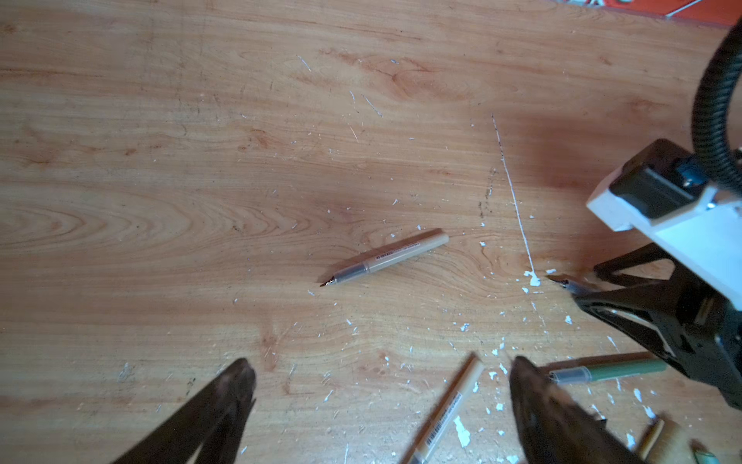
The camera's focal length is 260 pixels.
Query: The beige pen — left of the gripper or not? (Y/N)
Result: N.
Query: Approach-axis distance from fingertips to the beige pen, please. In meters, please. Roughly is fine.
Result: 0.13m.
